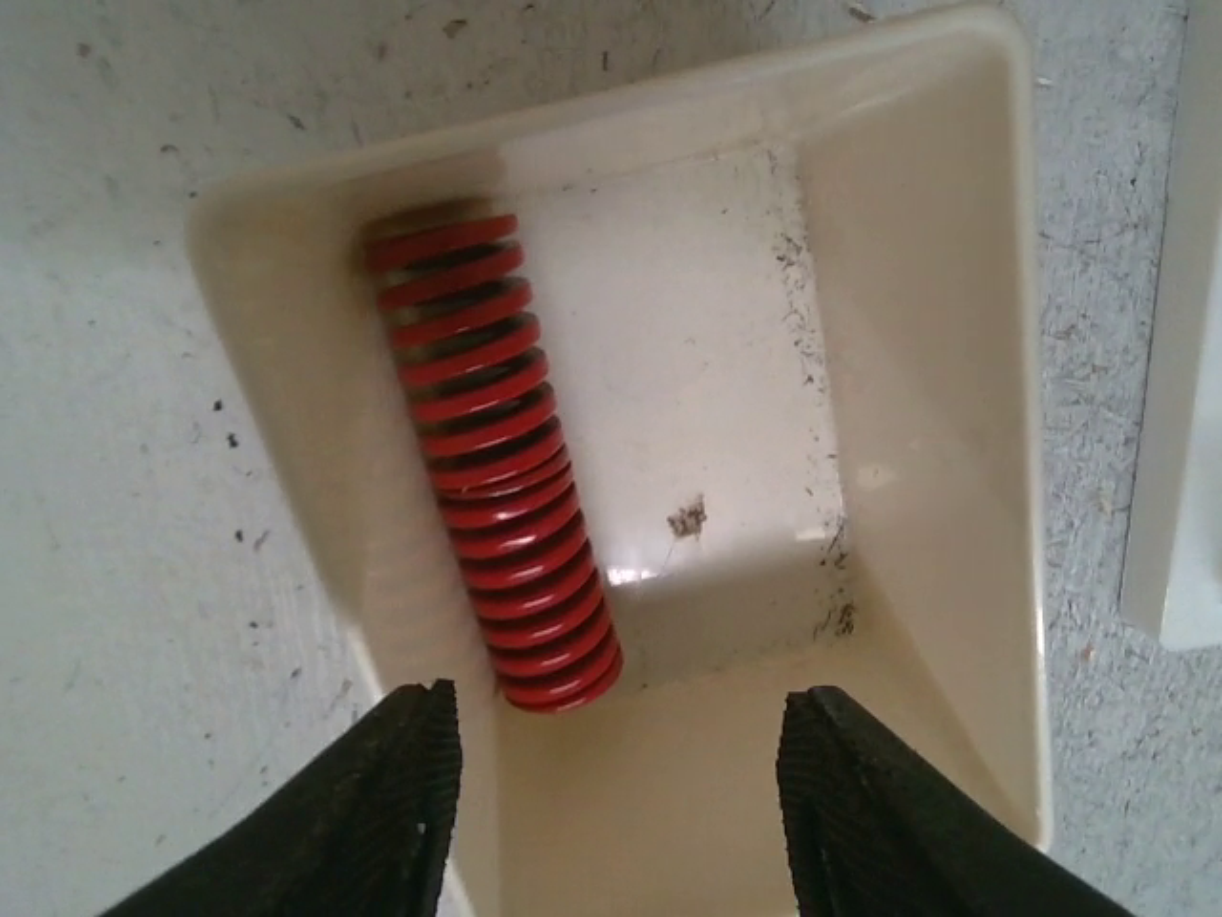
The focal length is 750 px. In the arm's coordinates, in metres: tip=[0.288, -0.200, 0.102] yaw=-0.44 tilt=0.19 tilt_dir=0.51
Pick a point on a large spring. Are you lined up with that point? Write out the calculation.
Large spring: pixel (493, 459)
Spot straight below the gripper: (593, 527)
Error right in the picture ≈ -0.020 m
Error up in the picture ≈ 0.019 m
Picture right, in the arm's axes = (cos(yaw), sin(yaw)) = (cos(-0.44), sin(-0.44)) = (0.905, -0.426)
Picture up, in the arm's axes = (-sin(yaw), cos(yaw)) = (0.426, 0.905)
Move = error right × picture right + error up × picture up = -0.020 × (0.905, -0.426) + 0.019 × (0.426, 0.905) = (-0.010, 0.026) m
Goal = tip + move = (0.288, -0.200) + (-0.010, 0.026) = (0.278, -0.174) m
Length of the move = √((-0.010)² + 0.026²) = 0.028 m
Lined up (within 0.02 m)? 0.028 ≥ 0.02, so no
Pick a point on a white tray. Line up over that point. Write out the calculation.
White tray: pixel (946, 383)
Spot straight below the gripper: (593, 527)
Error right in the picture ≈ 0.058 m
Error up in the picture ≈ 0.036 m
Picture right, in the arm's axes = (cos(yaw), sin(yaw)) = (cos(-0.44), sin(-0.44)) = (0.905, -0.426)
Picture up, in the arm's axes = (-sin(yaw), cos(yaw)) = (0.426, 0.905)
Move = error right × picture right + error up × picture up = 0.058 × (0.905, -0.426) + 0.036 × (0.426, 0.905) = (0.068, 0.008) m
Goal = tip + move = (0.288, -0.200) + (0.068, 0.008) = (0.356, -0.192) m
Length of the move = √(0.068² + 0.008²) = 0.068 m
Lined up before moving (within 0.02 m)? 0.068 ≥ 0.02, so no
